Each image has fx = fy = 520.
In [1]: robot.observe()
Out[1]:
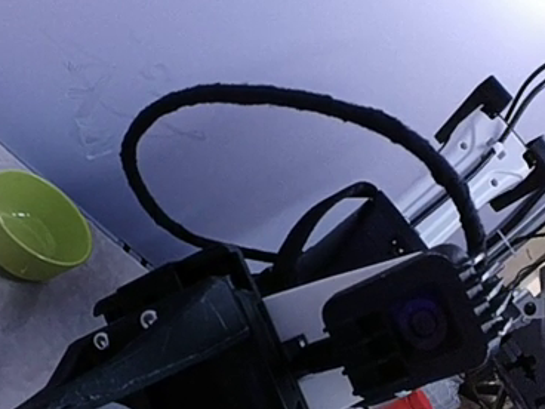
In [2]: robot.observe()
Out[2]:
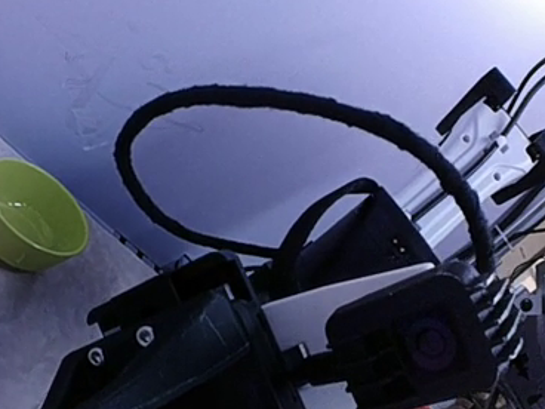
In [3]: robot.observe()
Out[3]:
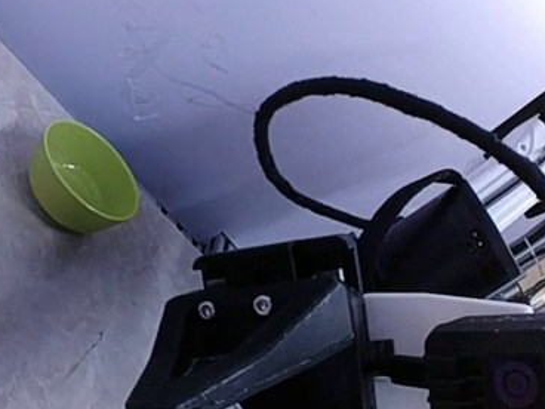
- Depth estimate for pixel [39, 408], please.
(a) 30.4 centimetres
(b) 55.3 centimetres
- (a) 30.4 centimetres
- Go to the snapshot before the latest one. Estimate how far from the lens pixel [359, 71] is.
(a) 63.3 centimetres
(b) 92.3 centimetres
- (a) 63.3 centimetres
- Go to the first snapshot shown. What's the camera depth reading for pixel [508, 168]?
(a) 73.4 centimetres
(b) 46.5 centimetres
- (b) 46.5 centimetres
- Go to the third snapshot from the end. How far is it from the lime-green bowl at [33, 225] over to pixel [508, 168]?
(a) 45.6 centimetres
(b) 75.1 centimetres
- (a) 45.6 centimetres
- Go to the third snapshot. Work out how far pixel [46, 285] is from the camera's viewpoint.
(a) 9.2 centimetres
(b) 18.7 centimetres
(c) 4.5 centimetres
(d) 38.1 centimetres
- (d) 38.1 centimetres
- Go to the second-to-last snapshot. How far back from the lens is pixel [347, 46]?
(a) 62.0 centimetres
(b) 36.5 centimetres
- (a) 62.0 centimetres
